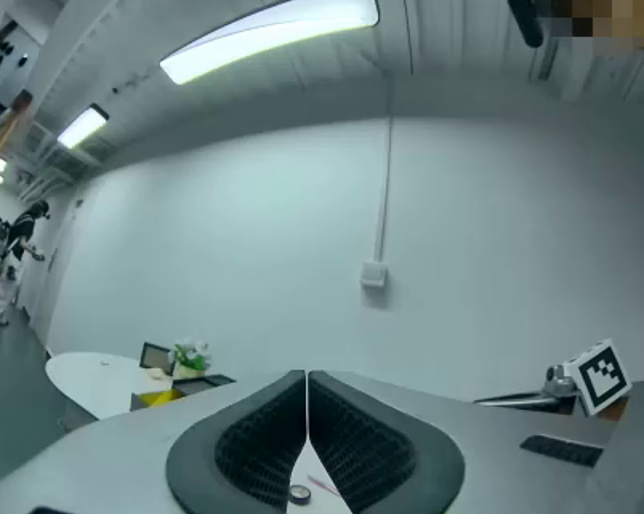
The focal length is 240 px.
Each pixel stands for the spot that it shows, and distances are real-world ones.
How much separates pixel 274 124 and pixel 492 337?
157.4cm

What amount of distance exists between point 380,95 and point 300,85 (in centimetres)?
59.5

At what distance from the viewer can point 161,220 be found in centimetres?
144.2

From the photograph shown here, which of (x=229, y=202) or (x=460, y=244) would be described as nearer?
(x=460, y=244)

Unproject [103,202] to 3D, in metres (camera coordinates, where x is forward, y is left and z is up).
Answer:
(1.917, 2.247, 0.565)

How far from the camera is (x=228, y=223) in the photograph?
122.1 cm

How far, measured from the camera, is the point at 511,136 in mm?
918

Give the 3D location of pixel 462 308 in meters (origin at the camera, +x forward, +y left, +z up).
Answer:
(0.779, -0.485, -0.177)

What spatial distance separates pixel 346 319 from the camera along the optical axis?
88.4 cm

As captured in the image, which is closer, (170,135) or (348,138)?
(348,138)

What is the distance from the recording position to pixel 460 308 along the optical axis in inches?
30.78

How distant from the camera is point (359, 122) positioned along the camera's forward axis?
1196 millimetres

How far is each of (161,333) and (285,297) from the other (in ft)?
2.526

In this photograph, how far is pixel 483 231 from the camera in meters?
0.840

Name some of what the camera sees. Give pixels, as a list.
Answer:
- compact [298,493]

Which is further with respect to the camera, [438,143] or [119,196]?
[119,196]

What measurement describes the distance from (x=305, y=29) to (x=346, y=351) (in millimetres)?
1319

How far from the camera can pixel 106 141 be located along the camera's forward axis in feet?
7.046
